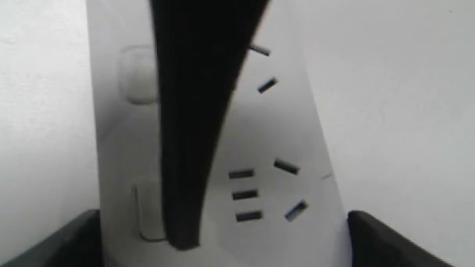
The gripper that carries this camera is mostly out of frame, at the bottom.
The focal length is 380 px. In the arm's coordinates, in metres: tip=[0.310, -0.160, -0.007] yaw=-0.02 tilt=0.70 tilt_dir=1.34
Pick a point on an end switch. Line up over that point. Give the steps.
End switch: at (145, 212)
Going straight down, the gripper lands at: (228, 254)
Gap right in the picture: about -0.025 m
Gap up in the picture: about 0.009 m
Picture right, in the arm's axes = (cos(yaw), sin(yaw)) = (cos(-0.02), sin(-0.02)) = (1.000, -0.020)
Picture up, in the arm's axes = (-sin(yaw), cos(yaw)) = (0.020, 1.000)
Move = gap right * picture right + gap up * picture up = -0.025 * (1.000, -0.020) + 0.009 * (0.020, 1.000) = (-0.025, 0.009) m
Goal = tip + move = (0.310, -0.160) + (-0.025, 0.009) = (0.285, -0.151) m
Length of the move = sqrt((-0.025)^2 + 0.009^2) = 0.027 m
Already lined up (within 0.02 m)? 0.027 >= 0.02, so no
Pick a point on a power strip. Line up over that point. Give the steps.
Power strip: at (287, 247)
Going straight down, the gripper lands at: (228, 254)
Gap right in the picture: about 0.012 m
Gap up in the picture: about 0.001 m
Picture right, in the arm's axes = (cos(yaw), sin(yaw)) = (cos(-0.02), sin(-0.02)) = (1.000, -0.020)
Picture up, in the arm's axes = (-sin(yaw), cos(yaw)) = (0.020, 1.000)
Move = gap right * picture right + gap up * picture up = 0.012 * (1.000, -0.020) + 0.001 * (0.020, 1.000) = (0.012, 0.001) m
Goal = tip + move = (0.310, -0.160) + (0.012, 0.001) = (0.322, -0.159) m
Length of the move = sqrt(0.012^2 + 0.001^2) = 0.012 m
Already lined up (within 0.02 m)? 0.012 < 0.02, so yes
